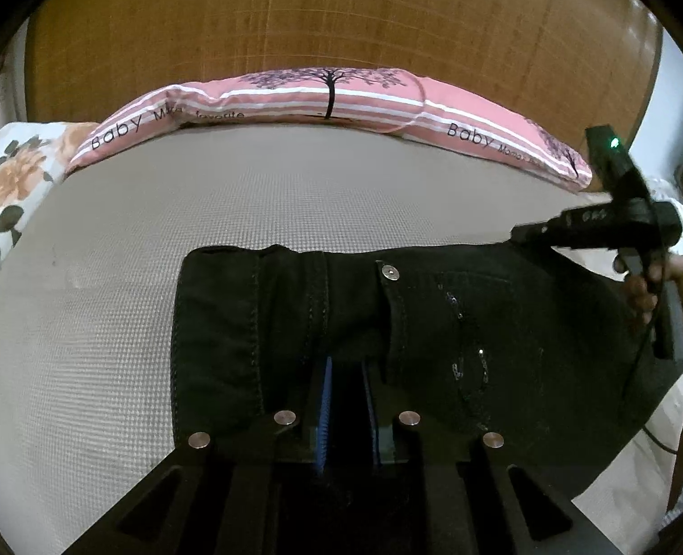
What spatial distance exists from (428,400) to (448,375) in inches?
0.69

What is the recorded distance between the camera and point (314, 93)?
12.68 inches

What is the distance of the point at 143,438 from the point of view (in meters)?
0.10

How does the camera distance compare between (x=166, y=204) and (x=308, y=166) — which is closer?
(x=166, y=204)

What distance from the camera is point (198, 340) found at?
0.09 meters

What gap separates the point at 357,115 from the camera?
0.36m

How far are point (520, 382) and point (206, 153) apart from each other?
37.5 centimetres

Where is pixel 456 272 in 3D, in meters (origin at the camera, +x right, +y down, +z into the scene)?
(0.071, -0.003, 0.161)

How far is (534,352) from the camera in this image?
14.6 centimetres

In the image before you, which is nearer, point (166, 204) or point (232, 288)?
point (232, 288)

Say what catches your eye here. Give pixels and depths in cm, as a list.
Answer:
- pink pillow (331, 102): 33.4 cm

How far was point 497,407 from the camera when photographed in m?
0.12

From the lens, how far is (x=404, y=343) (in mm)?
123

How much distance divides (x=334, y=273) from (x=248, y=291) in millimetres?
40

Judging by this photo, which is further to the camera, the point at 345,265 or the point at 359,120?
the point at 359,120

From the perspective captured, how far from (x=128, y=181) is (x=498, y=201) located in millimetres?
461

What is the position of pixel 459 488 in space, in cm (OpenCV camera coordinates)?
(2.6, 4.5, 4.3)

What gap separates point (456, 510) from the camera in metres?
0.04
